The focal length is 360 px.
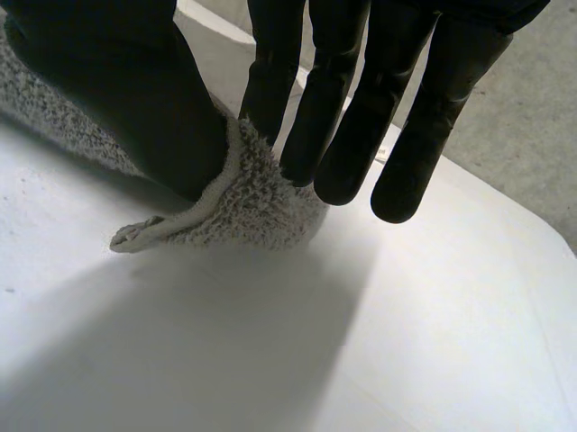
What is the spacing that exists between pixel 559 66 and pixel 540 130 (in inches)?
3.55

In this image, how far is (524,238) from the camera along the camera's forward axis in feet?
1.55

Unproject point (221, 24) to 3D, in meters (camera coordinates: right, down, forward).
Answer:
(-0.113, -0.332, 0.621)

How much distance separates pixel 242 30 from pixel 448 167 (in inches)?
17.55

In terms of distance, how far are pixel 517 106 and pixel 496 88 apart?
4.2 cm

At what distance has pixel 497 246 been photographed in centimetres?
40.4

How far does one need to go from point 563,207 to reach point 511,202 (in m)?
0.08

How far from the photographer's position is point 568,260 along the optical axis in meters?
0.47

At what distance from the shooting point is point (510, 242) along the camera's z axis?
436 millimetres

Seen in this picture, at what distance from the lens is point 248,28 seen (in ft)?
2.15

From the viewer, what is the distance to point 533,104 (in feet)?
1.74

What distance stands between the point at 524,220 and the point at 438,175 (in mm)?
156

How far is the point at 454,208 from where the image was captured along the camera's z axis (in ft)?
1.46

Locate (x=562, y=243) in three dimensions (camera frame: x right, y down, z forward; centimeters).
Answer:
(40.5, 4.5, 51.4)

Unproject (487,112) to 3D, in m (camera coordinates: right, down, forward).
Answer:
(0.318, -0.160, 0.555)

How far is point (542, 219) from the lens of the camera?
1.898 feet

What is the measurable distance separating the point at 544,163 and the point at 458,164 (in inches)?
4.86

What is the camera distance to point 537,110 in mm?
529
